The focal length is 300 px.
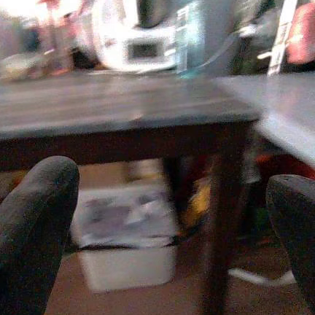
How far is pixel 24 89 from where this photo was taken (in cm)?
76.3

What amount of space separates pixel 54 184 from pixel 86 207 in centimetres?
100.2

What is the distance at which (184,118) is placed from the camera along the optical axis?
0.525 meters

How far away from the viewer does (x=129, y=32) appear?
0.888 m

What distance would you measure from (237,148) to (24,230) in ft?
1.836

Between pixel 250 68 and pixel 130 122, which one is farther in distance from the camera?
pixel 250 68

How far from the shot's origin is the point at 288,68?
87.3cm

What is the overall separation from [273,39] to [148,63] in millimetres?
386

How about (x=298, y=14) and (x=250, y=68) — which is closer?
(x=298, y=14)

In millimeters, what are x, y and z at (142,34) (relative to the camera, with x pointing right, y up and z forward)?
(-45, 369, 886)

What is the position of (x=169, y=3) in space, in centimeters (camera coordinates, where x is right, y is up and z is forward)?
(3.7, 47.5, 90.9)

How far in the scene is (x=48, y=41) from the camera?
922 mm

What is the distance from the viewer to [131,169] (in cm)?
113.1

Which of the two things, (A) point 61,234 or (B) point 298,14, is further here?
(B) point 298,14

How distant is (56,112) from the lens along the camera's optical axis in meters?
0.563

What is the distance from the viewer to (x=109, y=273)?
3.237 feet

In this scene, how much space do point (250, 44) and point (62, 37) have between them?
2.049ft
